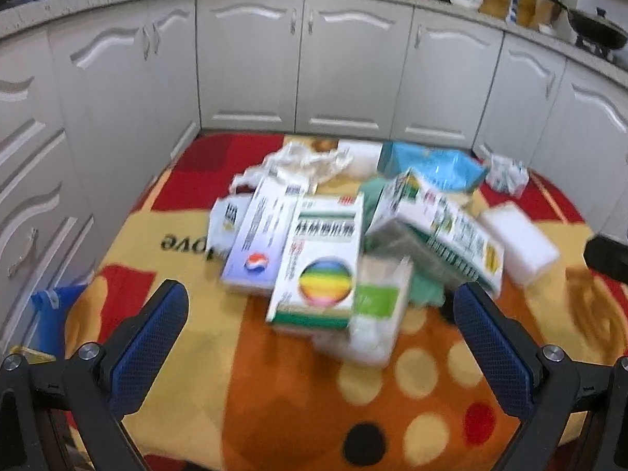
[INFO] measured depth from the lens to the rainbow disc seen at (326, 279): 19.5 cm
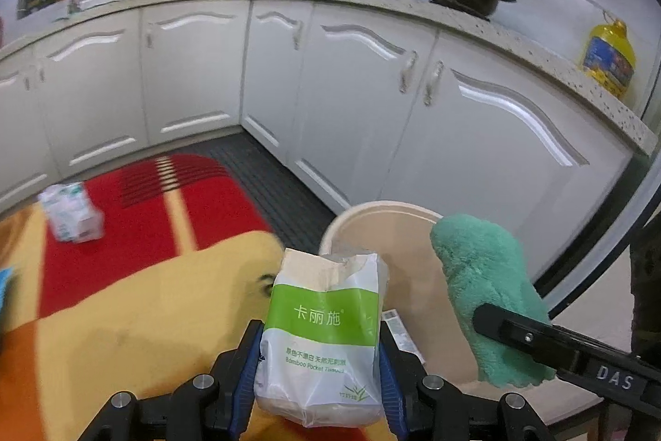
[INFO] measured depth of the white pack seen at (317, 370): 9.7 cm
